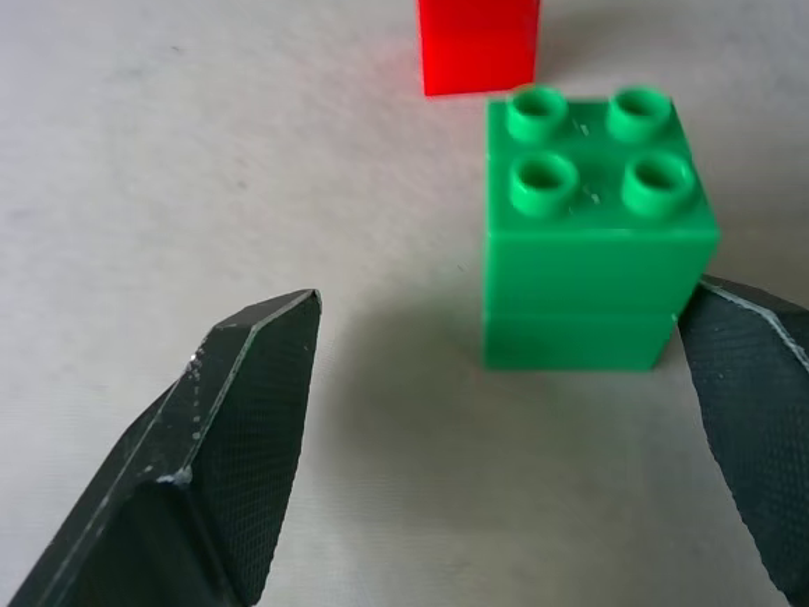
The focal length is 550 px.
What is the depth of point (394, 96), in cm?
15.4
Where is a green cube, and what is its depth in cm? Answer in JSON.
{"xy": [603, 230], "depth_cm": 7.8}
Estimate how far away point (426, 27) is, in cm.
13.7
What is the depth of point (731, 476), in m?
0.079
